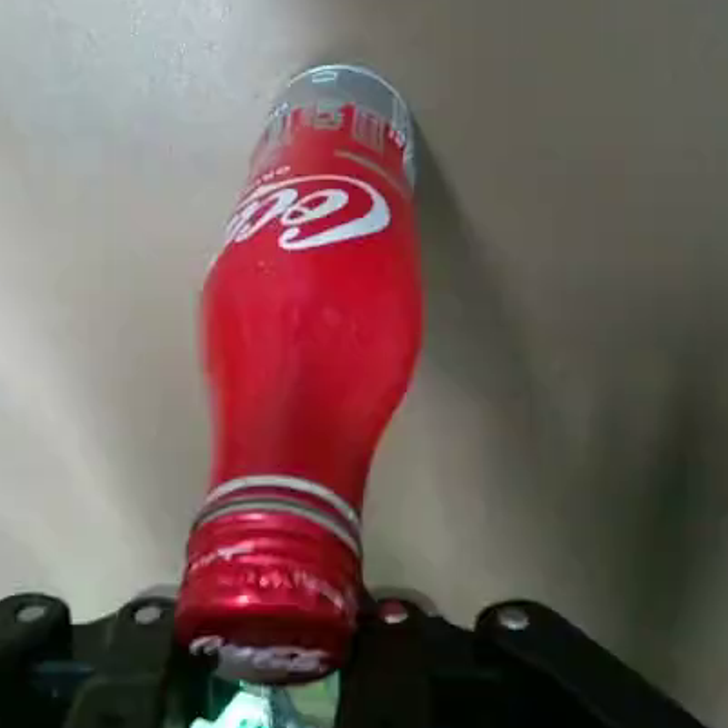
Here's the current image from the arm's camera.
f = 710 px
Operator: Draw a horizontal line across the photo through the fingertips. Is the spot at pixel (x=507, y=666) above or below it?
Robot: Below.
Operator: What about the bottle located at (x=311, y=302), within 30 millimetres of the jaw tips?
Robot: Nope.
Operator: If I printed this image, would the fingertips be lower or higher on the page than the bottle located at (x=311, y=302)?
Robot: Lower.
